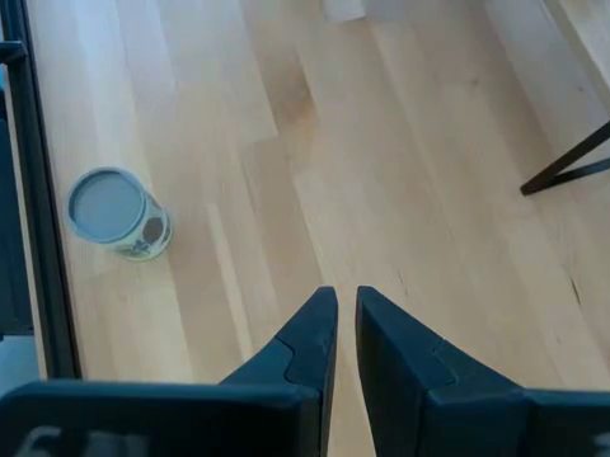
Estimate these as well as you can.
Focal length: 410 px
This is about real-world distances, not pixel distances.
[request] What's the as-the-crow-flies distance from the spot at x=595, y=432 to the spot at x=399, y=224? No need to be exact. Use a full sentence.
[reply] The distance separating the spot at x=595, y=432 and the spot at x=399, y=224 is roughly 396 millimetres.
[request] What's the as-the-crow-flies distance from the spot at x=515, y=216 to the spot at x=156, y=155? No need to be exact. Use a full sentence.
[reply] The distance separating the spot at x=515, y=216 and the spot at x=156, y=155 is roughly 384 millimetres.
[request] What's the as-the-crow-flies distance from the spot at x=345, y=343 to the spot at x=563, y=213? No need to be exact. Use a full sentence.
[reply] The distance separating the spot at x=345, y=343 and the spot at x=563, y=213 is roughly 268 millimetres.
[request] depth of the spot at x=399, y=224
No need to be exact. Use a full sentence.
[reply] By my estimate, the spot at x=399, y=224 is 424 millimetres from the camera.
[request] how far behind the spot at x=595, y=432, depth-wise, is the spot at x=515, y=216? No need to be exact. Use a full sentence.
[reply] Compared with the spot at x=595, y=432, the spot at x=515, y=216 is farther from the lens by 392 millimetres.
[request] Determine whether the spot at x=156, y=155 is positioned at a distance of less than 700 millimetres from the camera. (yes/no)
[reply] yes
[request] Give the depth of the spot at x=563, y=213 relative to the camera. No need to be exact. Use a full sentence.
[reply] The spot at x=563, y=213 appears at a camera distance of 429 millimetres.
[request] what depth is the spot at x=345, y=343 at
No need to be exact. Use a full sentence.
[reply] The spot at x=345, y=343 appears at a camera distance of 391 millimetres.
